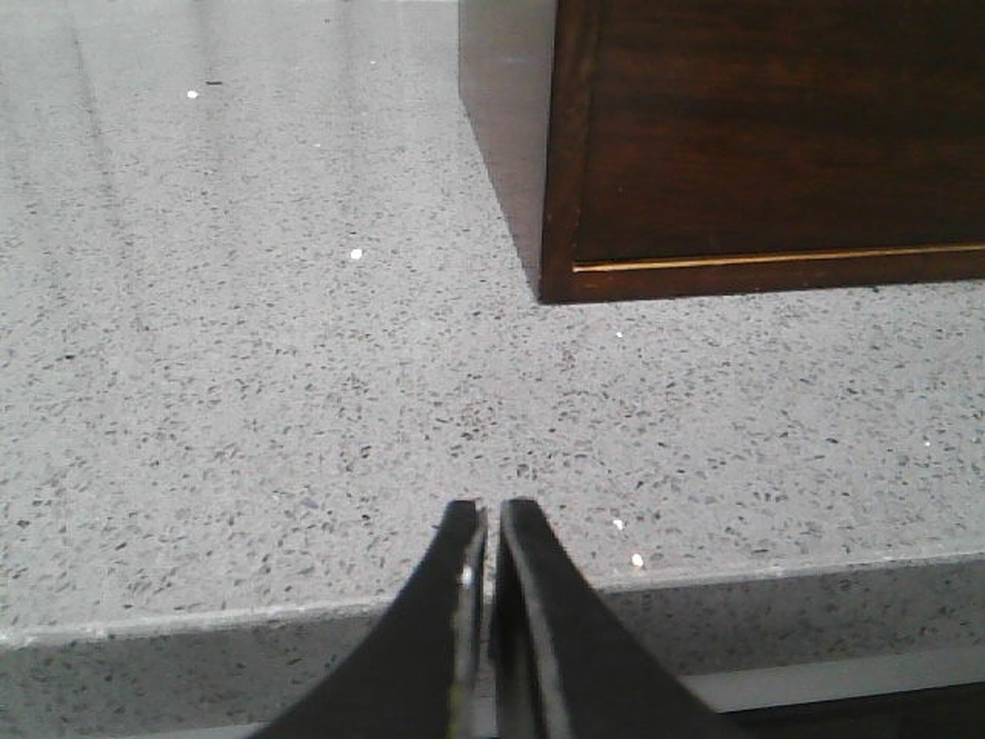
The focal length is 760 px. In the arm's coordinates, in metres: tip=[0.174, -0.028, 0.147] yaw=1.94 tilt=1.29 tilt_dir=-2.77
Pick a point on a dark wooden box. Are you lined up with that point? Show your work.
Dark wooden box: at (771, 137)
Going straight down, the gripper lands at: (482, 701)
Offset right in the picture: about 0.086 m
Offset up in the picture: about 0.155 m
Picture right, in the arm's axes = (cos(yaw), sin(yaw)) = (cos(1.94), sin(1.94)) = (-0.361, 0.933)
Picture up, in the arm's axes = (-sin(yaw), cos(yaw)) = (-0.933, -0.361)
Move = offset right * picture right + offset up * picture up = 0.086 * (-0.361, 0.933) + 0.155 * (-0.933, -0.361) = (-0.176, 0.024) m
New position = tip + move = (0.174, -0.028) + (-0.176, 0.024) = (-0.002, -0.004) m
Length of the move = sqrt((-0.176)^2 + 0.024^2) = 0.178 m
Lined up (within 0.02 m)? 0.178 >= 0.02, so no
